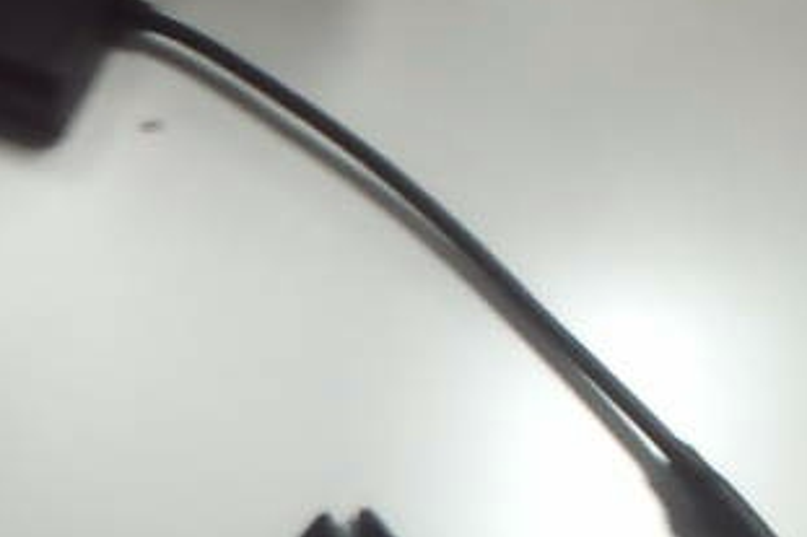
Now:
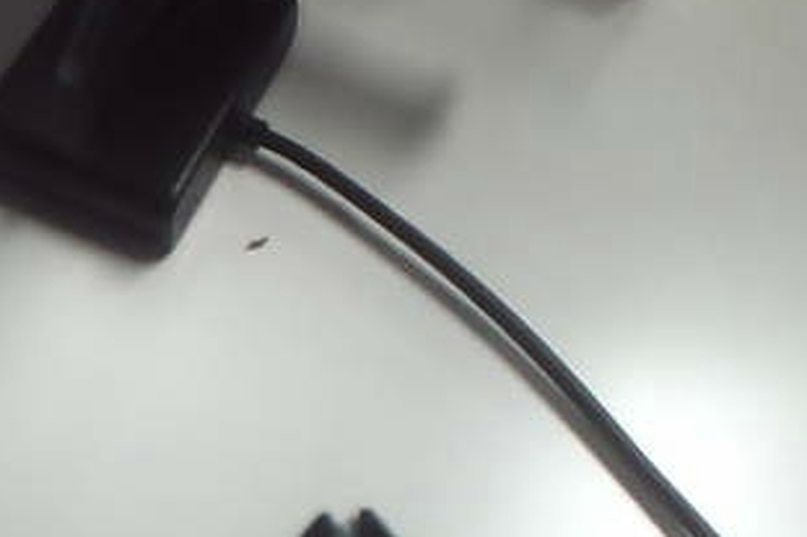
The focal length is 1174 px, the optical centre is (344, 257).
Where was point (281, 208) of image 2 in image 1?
[173, 90]
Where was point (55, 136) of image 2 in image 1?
out of view
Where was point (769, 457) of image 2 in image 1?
[663, 303]
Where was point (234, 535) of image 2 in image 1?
[144, 408]
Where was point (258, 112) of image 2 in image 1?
out of view
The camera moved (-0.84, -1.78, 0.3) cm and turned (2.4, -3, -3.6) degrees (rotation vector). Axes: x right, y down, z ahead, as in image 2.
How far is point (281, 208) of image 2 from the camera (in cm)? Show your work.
Match in image 1: (173, 90)
Lens distortion: small
Corrected for the turn = (173, 90) rotated by (-2.4, 3, 3.6) degrees = (245, 132)
Parallax in y = 132 - 208 = -76 px
Pixels from centre = 132 - 257 = -125 px
Depth = (focal length * move down - pixels from centre * move ahead) / parallax = (1174 * (-1.78) - (-125) * 0.3) / (-76) = (-2089.72 - (-37.5)) / (-76) = -2052.22 / (-76) = 27.0 cm
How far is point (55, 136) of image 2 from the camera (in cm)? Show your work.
Match in image 1: out of view, so can't triangulate
Depth ≈ 25.4 cm
